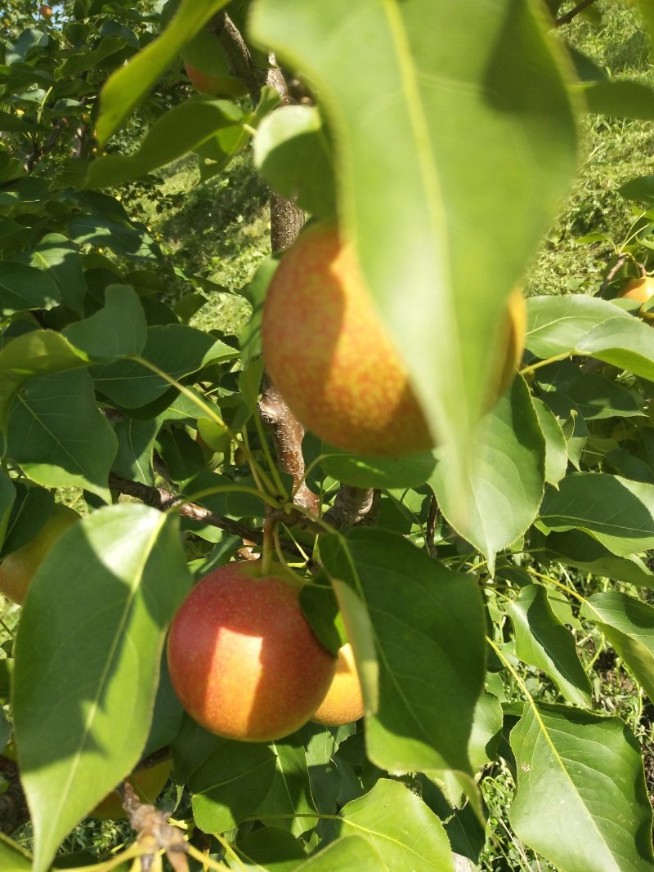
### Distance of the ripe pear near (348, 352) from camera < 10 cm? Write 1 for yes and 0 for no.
0

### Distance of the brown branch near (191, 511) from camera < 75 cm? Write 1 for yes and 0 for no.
1

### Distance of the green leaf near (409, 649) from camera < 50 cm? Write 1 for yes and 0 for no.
1

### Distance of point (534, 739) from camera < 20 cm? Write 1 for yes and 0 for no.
0

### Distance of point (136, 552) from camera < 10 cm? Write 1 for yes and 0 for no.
0

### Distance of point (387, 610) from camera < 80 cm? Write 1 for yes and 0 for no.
1

